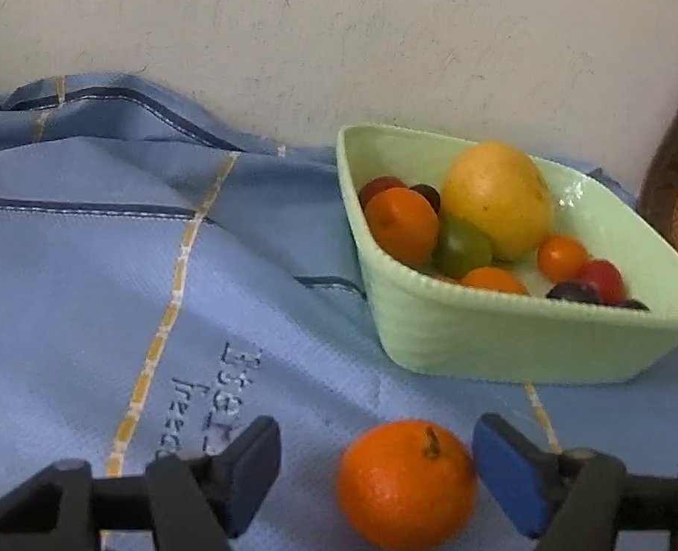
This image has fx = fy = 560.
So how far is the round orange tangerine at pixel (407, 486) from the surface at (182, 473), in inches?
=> About 2.6 in apart.
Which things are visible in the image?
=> Assorted fruit, a pale green basket, a blue cloth, a wall and gripper fingers
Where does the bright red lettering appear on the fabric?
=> The lettering is dark, not red.
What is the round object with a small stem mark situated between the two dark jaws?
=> It is an orange citrus fruit.
